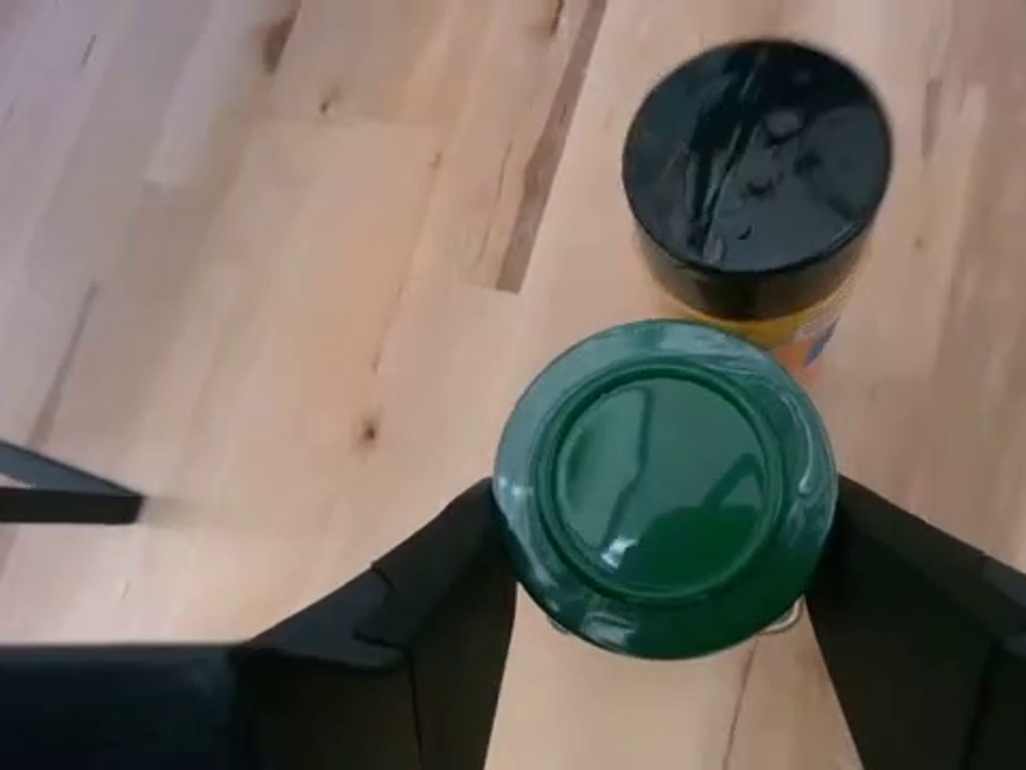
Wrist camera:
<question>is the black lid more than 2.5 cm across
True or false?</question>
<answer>true</answer>
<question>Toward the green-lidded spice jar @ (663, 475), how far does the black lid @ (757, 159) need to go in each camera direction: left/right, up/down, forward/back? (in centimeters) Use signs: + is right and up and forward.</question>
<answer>-1.8, -4.9, -2.5</answer>
